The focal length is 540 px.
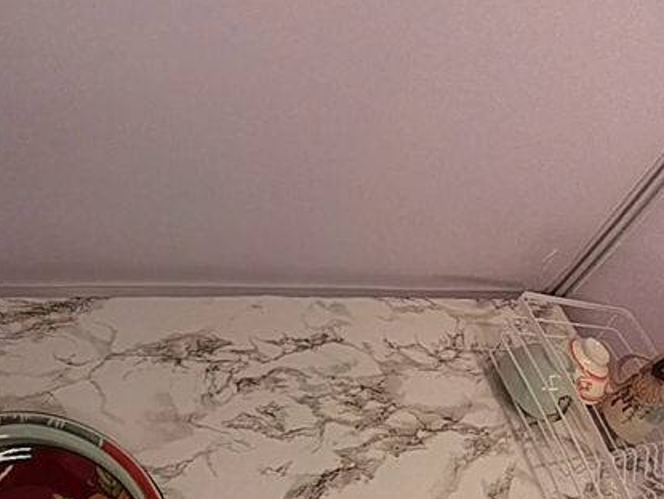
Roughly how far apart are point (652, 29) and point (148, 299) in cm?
70.2

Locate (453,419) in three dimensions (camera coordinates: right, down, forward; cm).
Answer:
(14.6, 19.9, 60.7)

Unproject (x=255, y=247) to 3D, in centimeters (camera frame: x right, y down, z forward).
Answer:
(-8.6, -0.3, 60.6)

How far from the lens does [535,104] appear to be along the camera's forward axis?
615 mm

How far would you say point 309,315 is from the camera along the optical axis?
63.3 centimetres

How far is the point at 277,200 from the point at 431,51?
0.22m

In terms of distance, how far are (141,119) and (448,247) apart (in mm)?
470

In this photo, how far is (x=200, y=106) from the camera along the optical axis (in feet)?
1.49

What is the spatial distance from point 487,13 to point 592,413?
0.60 m

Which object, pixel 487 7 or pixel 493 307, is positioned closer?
pixel 487 7

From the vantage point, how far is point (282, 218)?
59.0 centimetres

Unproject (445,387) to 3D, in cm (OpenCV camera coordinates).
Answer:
(14.2, 16.9, 64.4)

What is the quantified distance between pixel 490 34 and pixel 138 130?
358 millimetres

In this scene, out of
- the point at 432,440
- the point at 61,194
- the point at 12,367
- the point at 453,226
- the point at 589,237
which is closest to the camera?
the point at 12,367

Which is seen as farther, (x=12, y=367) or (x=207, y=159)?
(x=207, y=159)

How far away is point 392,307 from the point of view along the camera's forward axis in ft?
2.36

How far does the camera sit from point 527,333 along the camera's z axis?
2.706ft

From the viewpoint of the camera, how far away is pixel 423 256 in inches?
29.50

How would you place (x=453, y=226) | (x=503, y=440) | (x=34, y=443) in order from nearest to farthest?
1. (x=34, y=443)
2. (x=503, y=440)
3. (x=453, y=226)

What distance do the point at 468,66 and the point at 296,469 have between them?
0.44m

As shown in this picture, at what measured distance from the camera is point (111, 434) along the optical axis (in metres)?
0.41

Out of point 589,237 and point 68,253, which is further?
point 589,237

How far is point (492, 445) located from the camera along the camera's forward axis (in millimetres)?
604
